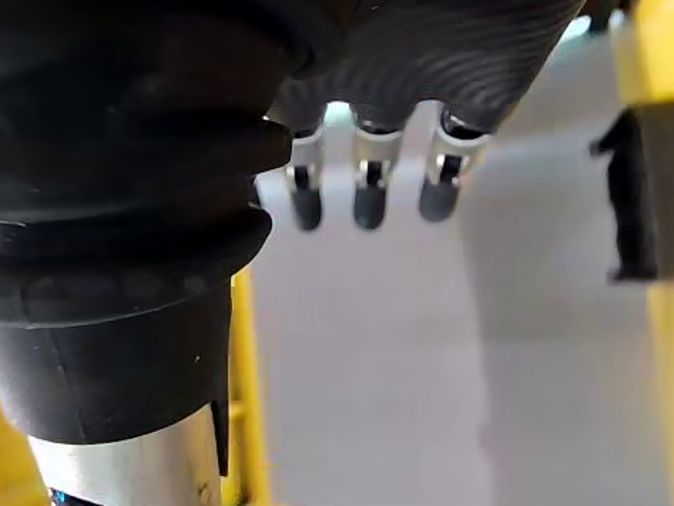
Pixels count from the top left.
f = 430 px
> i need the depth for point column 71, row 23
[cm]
Around 4.2 centimetres.
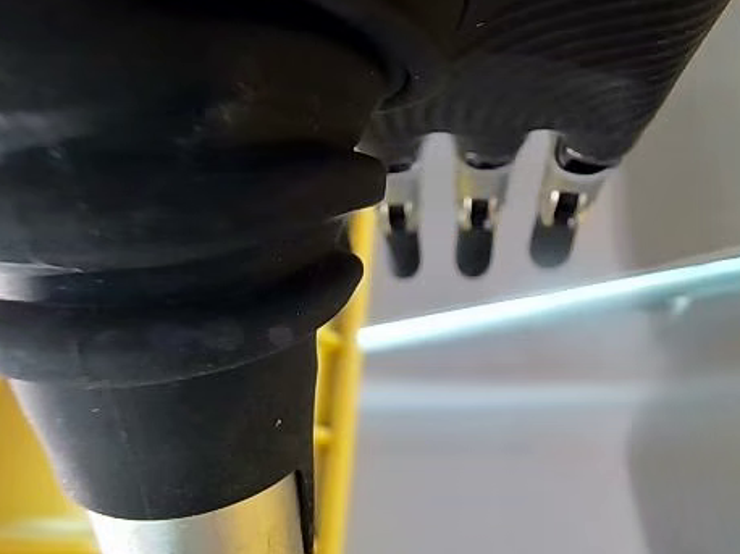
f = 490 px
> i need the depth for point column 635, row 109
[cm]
Around 8.6 centimetres.
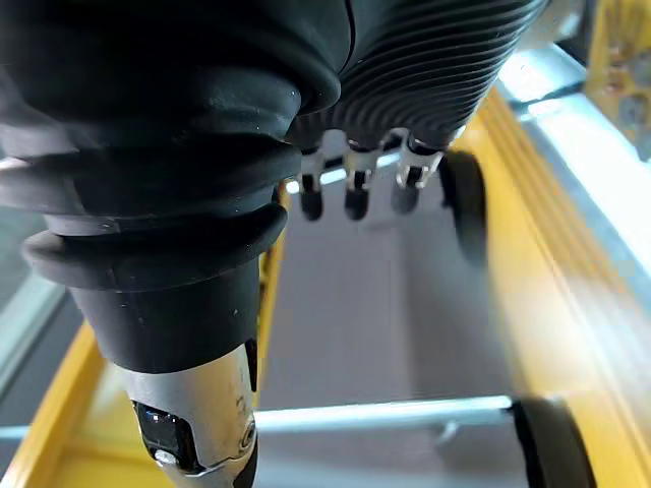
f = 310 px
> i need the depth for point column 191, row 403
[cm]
Around 7.4 centimetres.
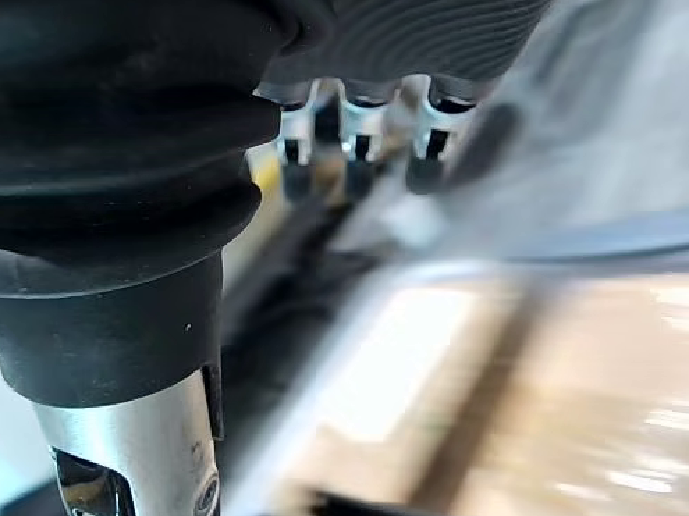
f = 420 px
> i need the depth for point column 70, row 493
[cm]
Around 7.1 centimetres.
